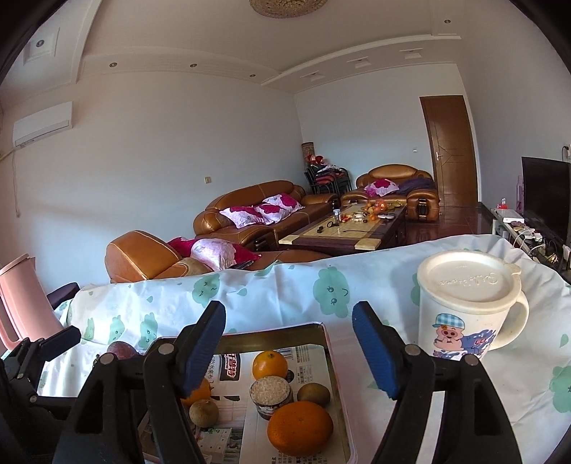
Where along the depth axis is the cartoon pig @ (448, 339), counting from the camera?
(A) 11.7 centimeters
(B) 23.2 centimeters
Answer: (A)
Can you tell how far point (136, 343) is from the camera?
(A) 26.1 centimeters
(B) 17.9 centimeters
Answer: (A)
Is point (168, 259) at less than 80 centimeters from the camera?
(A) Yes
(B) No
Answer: (B)
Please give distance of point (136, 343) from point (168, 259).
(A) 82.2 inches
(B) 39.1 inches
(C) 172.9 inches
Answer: (B)
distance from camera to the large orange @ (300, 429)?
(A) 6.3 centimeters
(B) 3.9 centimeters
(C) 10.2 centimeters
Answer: (C)
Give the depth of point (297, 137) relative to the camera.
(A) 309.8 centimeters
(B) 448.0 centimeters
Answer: (B)
